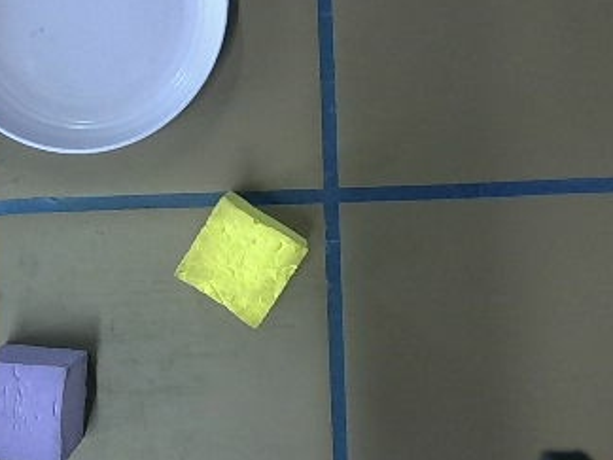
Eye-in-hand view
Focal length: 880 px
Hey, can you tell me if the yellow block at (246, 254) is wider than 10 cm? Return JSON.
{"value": false}
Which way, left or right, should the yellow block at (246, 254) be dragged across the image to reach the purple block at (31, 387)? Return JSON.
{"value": "left"}
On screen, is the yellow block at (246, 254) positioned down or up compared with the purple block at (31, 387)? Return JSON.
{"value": "up"}
